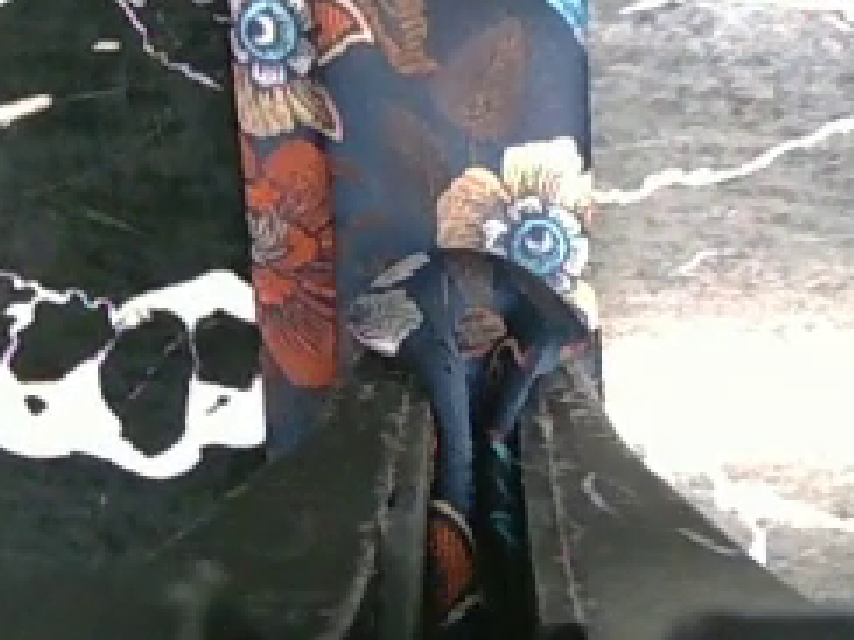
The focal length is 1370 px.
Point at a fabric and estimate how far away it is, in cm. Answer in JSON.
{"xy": [407, 54], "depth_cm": 14.7}
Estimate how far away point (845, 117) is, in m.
0.16
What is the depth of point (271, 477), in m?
0.10
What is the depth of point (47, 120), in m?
0.15
